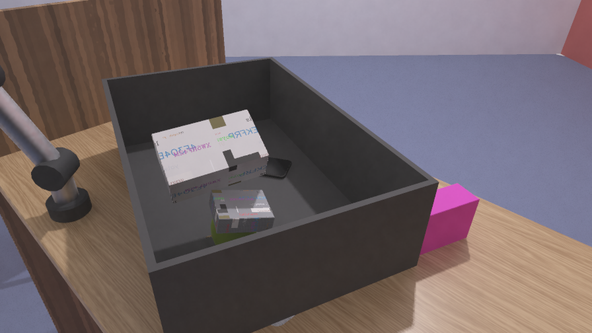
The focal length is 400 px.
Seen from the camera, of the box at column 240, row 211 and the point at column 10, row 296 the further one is the point at column 10, row 296.
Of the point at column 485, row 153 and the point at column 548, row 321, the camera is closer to the point at column 548, row 321.
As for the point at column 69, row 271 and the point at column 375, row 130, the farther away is the point at column 375, row 130.
